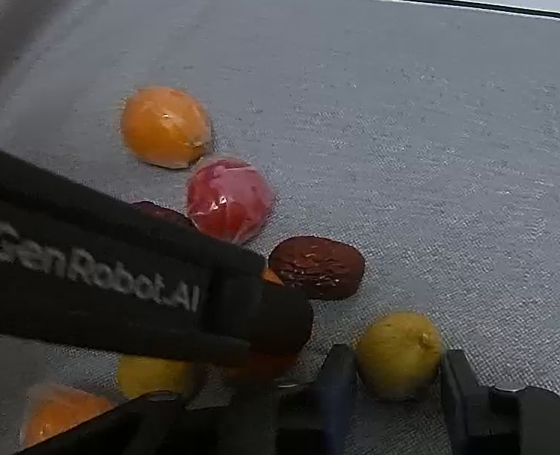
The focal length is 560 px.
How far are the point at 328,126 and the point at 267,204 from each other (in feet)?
0.173

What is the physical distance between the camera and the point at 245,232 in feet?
0.682

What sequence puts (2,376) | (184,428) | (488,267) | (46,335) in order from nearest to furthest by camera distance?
(46,335) → (184,428) → (488,267) → (2,376)

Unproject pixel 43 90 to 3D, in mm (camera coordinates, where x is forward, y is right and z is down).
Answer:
(318, -149, -83)

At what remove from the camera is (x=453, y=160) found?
0.214 meters

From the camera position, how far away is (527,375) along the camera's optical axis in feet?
0.512

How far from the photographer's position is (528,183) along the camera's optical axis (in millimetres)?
198

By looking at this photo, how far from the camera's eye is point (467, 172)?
208 mm

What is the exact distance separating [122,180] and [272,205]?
0.081 m

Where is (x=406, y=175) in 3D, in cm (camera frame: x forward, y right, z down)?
(21.5, 4.9, -2.1)

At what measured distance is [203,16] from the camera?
323 mm

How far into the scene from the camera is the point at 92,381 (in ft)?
0.632

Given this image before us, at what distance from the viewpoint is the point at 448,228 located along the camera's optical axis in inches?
7.70

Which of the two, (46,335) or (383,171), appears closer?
(46,335)

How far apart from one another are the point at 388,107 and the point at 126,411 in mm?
187

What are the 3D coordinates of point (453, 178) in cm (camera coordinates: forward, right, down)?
(20.9, 6.7, -1.9)

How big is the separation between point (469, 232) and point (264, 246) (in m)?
0.076

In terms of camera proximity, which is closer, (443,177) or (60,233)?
(60,233)

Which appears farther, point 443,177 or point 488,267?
point 443,177

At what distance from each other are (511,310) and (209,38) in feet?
0.738

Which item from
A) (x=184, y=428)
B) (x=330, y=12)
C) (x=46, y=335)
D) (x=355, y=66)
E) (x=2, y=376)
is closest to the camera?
(x=46, y=335)

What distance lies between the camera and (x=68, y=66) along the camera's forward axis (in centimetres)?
32.6

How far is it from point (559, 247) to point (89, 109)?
24.4 cm
